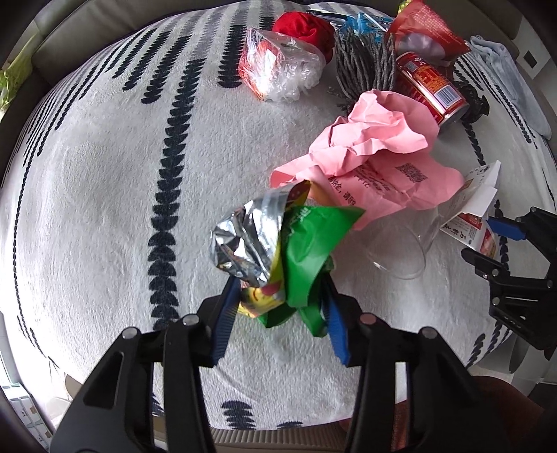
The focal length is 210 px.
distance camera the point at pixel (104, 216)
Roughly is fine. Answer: I'd say 152 mm.
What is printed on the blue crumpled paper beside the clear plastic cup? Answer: The crumpled paper is pink, not blue.
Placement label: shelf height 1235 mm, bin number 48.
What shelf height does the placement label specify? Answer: The placement label specifies a shelf height of 1235 mm.
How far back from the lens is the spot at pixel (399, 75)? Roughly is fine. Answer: 166 mm.
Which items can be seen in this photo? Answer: The photo shows crumpled wrappers, pink paper, a red can, a clear plastic cup, a bundle of dark cord and robotic grippers on a striped fabric.
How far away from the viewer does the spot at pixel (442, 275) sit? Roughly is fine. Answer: Maybe 155 mm.
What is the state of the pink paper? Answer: The pink paper is crumpled.
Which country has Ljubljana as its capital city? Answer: Ljubljana is the capital city of Slovenia.
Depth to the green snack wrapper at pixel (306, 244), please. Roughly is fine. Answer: Its depth is about 81 mm.
